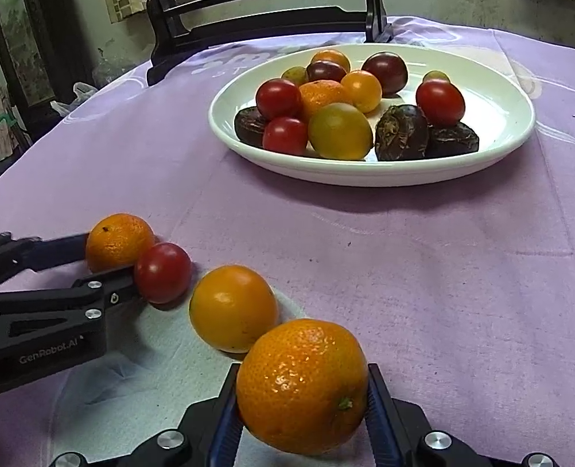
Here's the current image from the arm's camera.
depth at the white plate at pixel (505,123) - 22 cm
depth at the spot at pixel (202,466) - 6 cm
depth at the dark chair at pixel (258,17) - 46 cm
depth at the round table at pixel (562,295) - 13 cm
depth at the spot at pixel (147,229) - 20 cm
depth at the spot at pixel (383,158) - 20 cm
